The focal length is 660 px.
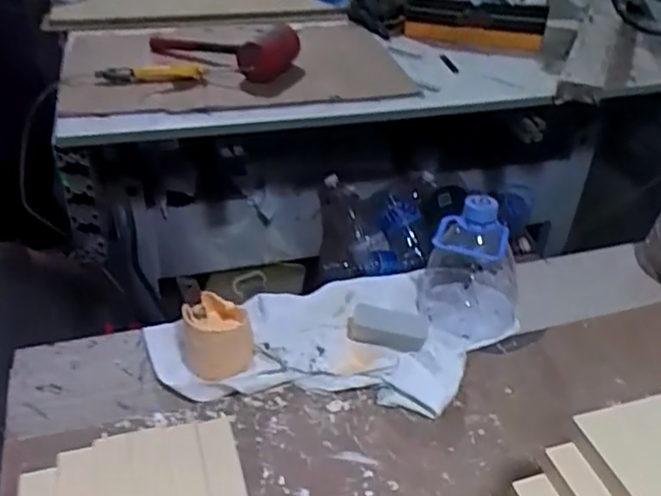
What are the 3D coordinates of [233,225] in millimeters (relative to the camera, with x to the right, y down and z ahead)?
(-258, -59, 1745)

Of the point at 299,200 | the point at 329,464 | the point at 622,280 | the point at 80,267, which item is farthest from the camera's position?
the point at 80,267

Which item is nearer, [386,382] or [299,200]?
[386,382]

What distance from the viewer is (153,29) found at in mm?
1982

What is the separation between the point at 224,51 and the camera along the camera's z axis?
4.741 feet

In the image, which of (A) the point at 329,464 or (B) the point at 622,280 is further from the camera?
(B) the point at 622,280

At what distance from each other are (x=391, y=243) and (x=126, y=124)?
684 mm

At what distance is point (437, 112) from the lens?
123.1cm

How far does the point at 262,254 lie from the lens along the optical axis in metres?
1.808

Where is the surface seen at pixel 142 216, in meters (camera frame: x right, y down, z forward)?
(-0.491, -0.083, 1.716)

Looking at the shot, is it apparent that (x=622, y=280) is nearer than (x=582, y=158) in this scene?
Yes

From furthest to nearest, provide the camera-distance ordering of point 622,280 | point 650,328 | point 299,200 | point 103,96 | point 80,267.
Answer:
point 80,267 → point 299,200 → point 103,96 → point 622,280 → point 650,328

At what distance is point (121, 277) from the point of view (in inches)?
68.35

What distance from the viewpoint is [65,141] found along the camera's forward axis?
1.176 m

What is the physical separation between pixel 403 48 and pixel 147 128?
23.42 inches

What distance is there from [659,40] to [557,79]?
459 millimetres

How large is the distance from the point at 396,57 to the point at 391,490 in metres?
1.120

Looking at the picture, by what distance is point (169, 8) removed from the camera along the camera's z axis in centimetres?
189.4

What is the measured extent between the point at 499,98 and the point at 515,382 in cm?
75.3

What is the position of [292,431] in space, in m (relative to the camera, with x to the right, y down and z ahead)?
(-0.032, 0.156, 0.557)

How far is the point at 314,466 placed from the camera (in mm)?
527

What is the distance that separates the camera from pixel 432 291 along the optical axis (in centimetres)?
71.1

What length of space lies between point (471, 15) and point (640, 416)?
1.160m
